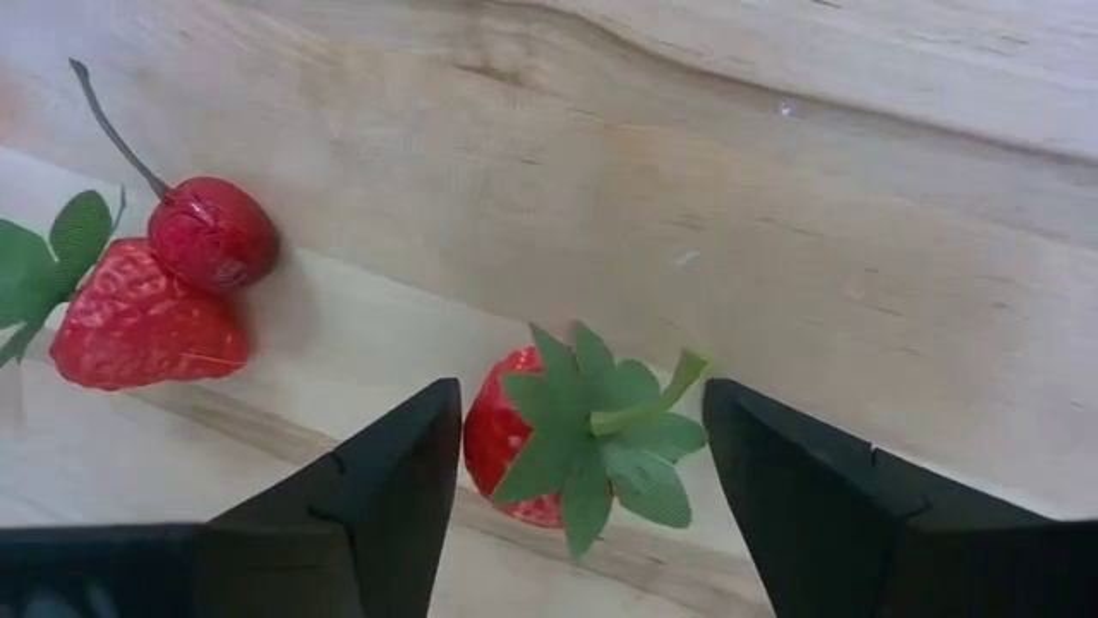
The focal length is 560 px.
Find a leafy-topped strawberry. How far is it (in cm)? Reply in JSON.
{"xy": [573, 426], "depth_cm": 9.0}
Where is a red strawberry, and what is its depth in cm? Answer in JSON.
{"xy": [150, 332], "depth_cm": 10.7}
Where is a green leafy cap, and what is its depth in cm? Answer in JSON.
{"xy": [40, 273], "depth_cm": 10.5}
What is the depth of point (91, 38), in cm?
11.4
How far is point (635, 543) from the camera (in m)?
0.123
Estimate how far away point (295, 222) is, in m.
0.116
